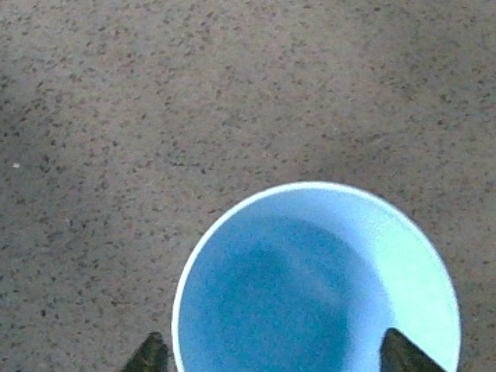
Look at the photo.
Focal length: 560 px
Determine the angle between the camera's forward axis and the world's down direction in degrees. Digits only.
15

